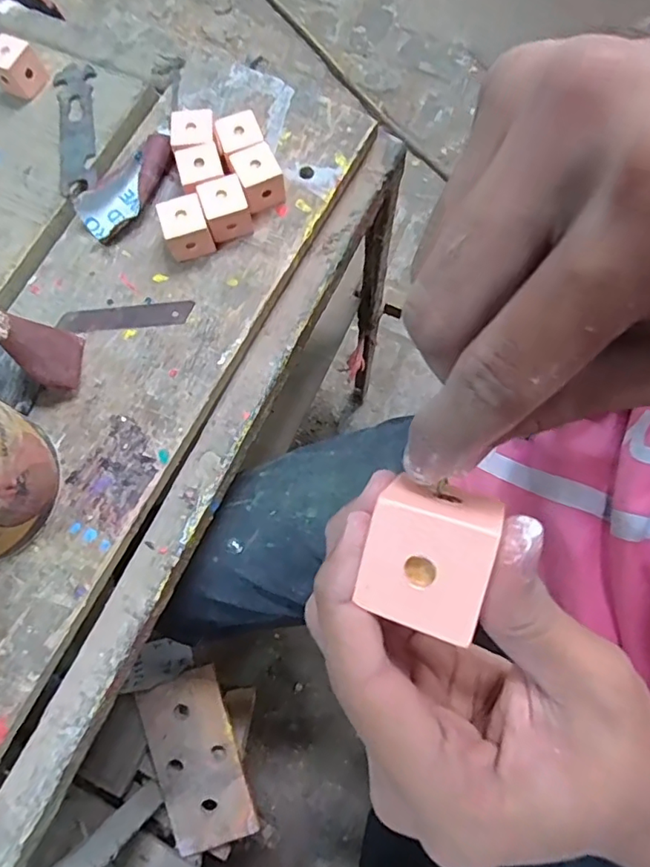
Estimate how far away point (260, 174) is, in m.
0.397
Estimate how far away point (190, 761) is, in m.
0.597
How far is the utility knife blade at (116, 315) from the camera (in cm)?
40.5
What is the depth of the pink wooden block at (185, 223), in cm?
40.4
